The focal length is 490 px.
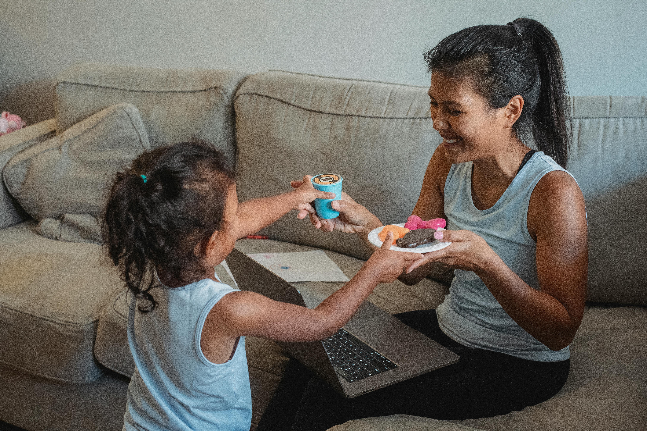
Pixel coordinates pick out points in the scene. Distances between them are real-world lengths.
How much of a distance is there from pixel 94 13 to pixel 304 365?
247 cm

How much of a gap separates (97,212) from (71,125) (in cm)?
49

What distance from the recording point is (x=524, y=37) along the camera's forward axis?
1115mm

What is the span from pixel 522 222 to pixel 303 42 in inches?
60.8

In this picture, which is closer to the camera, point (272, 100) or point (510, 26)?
point (510, 26)

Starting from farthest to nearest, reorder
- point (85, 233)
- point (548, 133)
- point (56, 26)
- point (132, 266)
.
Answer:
point (56, 26), point (85, 233), point (548, 133), point (132, 266)

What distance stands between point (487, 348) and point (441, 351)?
12 cm

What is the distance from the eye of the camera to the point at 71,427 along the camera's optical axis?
1646 mm

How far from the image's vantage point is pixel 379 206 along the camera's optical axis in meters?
1.69

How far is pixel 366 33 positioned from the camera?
7.11 feet

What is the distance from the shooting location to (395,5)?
2.06m

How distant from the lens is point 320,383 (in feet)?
3.59

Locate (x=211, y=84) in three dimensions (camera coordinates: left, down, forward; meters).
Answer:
(0.46, -0.55, 2.05)

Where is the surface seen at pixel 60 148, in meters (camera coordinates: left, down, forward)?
(1.10, -0.28, 2.07)

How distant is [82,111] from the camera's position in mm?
2236

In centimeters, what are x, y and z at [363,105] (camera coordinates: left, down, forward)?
(-15, -40, 178)

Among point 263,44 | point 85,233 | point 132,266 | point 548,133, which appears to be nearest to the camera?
point 132,266

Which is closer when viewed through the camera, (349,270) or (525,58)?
(525,58)

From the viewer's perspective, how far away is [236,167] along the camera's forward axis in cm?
205

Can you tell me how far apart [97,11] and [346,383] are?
8.49 feet

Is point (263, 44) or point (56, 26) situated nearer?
point (263, 44)

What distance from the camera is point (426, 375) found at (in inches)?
42.9

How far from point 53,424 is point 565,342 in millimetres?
1619
